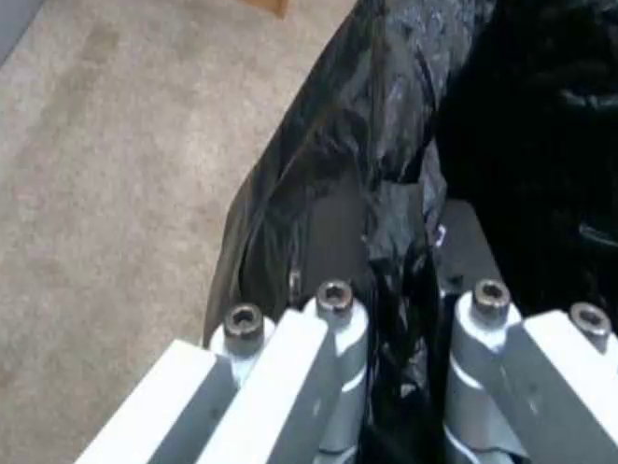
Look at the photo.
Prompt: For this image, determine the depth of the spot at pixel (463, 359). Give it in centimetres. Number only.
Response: 8.1

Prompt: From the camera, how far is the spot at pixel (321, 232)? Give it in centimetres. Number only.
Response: 9.7

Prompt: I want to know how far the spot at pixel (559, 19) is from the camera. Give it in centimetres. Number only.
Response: 16.5

